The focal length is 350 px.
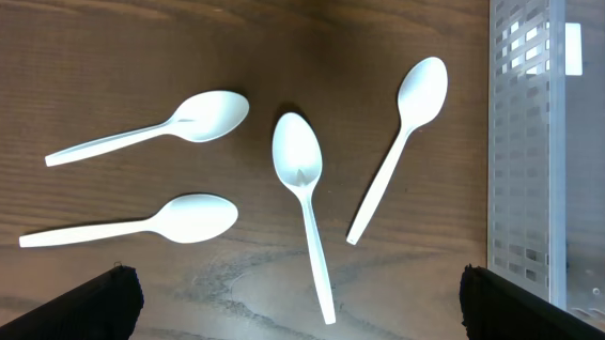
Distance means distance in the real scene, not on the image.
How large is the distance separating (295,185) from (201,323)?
0.430 ft

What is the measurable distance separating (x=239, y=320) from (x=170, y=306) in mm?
56

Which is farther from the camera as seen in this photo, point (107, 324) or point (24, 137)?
point (24, 137)

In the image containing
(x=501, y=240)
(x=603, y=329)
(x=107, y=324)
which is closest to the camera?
(x=107, y=324)

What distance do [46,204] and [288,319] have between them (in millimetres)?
211

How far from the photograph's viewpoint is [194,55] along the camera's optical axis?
0.280 metres

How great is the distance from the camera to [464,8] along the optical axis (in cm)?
29.4

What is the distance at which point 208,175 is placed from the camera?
0.277 m

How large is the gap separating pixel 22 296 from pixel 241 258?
17.2 cm

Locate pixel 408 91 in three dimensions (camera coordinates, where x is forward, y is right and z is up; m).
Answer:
(0.284, 0.087, 0.064)

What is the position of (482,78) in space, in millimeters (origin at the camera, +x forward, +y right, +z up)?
(293, 152, 77)

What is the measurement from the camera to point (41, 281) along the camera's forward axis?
0.875ft

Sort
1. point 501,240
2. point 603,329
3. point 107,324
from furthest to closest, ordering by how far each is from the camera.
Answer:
point 603,329
point 501,240
point 107,324

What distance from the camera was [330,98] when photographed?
0.284 metres

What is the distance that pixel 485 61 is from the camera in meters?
0.294

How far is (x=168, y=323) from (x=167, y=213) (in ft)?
0.283

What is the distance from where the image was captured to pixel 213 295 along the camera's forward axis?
0.273 m

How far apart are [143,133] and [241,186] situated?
88mm

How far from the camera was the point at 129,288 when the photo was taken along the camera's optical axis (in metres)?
0.092

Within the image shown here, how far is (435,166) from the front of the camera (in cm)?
28.7

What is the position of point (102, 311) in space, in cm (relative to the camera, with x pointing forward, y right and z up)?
(7.9, -4.6, -3.3)

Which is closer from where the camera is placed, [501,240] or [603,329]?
[501,240]
